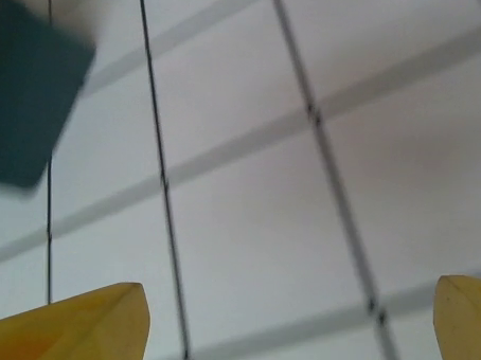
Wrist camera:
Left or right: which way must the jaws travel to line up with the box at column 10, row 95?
Confirmed: left.
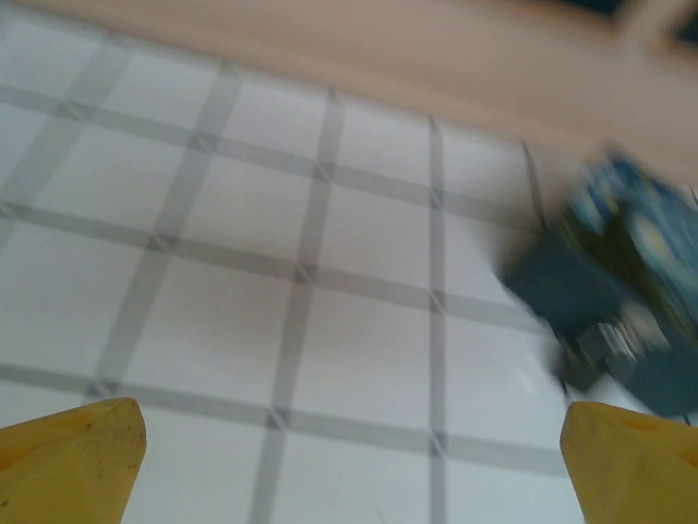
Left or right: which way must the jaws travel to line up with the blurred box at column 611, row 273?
Confirmed: right.
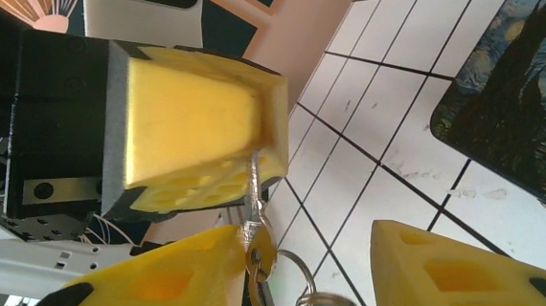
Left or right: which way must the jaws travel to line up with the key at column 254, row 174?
Confirmed: left.
